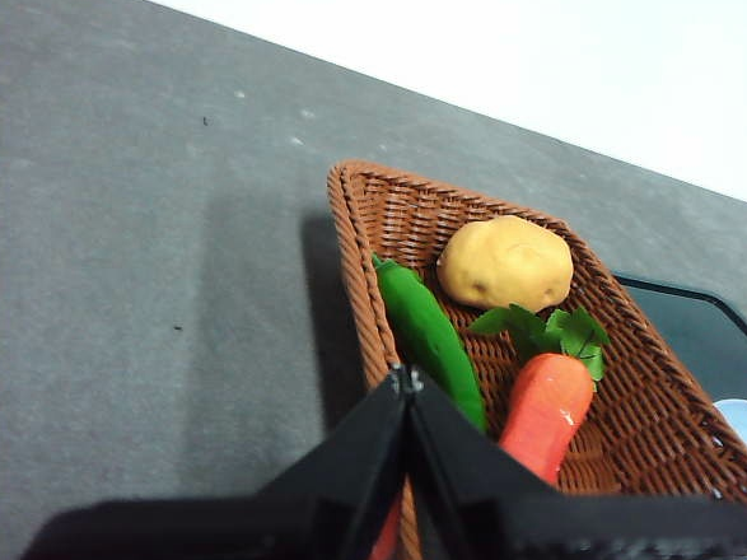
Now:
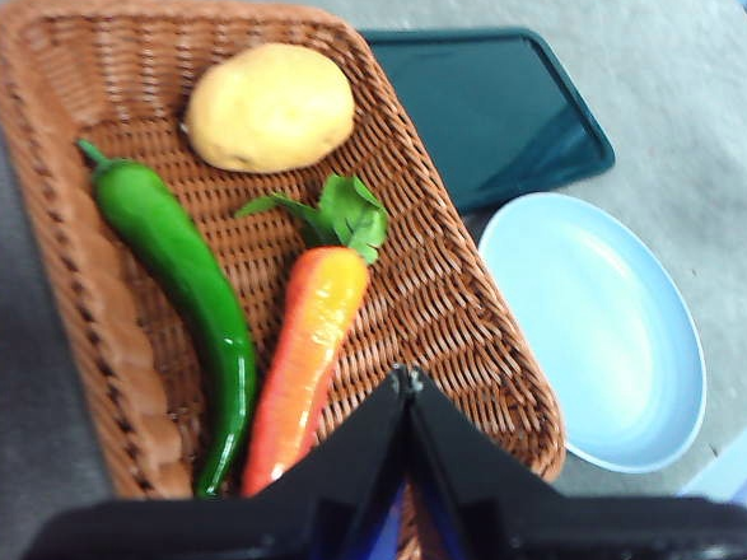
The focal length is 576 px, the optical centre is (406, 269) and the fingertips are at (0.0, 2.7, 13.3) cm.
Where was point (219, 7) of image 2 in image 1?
[474, 195]
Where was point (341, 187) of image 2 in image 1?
[564, 319]
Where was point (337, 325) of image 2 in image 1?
[566, 412]
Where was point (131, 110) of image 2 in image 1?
[394, 256]
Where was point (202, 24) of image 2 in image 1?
[460, 204]
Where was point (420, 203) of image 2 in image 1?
[639, 351]
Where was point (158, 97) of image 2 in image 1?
[415, 251]
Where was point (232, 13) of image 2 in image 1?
[482, 201]
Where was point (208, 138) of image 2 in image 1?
[459, 264]
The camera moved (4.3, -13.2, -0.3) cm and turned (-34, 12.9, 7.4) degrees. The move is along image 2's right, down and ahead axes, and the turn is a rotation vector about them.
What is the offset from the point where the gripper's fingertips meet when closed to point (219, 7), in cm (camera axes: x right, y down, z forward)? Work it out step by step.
Same point in image 1: (474, 195)
Lens distortion: small
Without the rotation = (474, 195) rotated by (34, -12.9, -7.4) degrees = (299, -241)
Parallax in y = -241 - 7 = -248 px
Pixels from centre = -241 - 269 = -510 px
Depth = (focal length * move down - pixels from centre * move ahead) / parallax = (576 * (-13.2) - (-510) * (-0.3)) / (-248) = (-7603.2 - 153) / (-248) = -7756.2 / (-248) = 31.3 cm
Right of the camera ~ -10.0 cm
Down from the camera ~ -14.1 cm
From the fingertips = (right, down, depth) - fingertips = (-10.0, -14.1, 31.3) - (0.0, 2.7, 13.3) = (-10.0, -16.8, 18.0) cm
Would closing now pinch that exact spot? no
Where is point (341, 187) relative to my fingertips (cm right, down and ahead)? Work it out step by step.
Same point in image 1: (564, 319)
Lens distortion: small
Without the rotation = (564, 319) rotated by (34, -12.9, -7.4) degrees = (421, -62)
Parallax in y = -62 - 187 = -249 px
Pixels from centre = -62 - 269 = -331 px
Depth = (focal length * move down - pixels from centre * move ahead) / parallax = (576 * (-13.2) - (-331) * (-0.3)) / (-249) = (-7603.2 - 99.3) / (-249) = -7702.5 / (-249) = 30.9 cm
Right of the camera = (x - centre x) * depth / focal length = (341 - 406) * 30.9 / 576 = -3.5 cm
Down from the camera = (y - centre y) * depth / focal length = (187 - 269) * 30.9 / 576 = -4.4 cm
From the fingertips = (right, down, depth) - fingertips = (-3.5, -4.4, 30.9) - (0.0, 2.7, 13.3) = (-3.5, -7.1, 17.6) cm
Would closing now pinch that exact spot? no
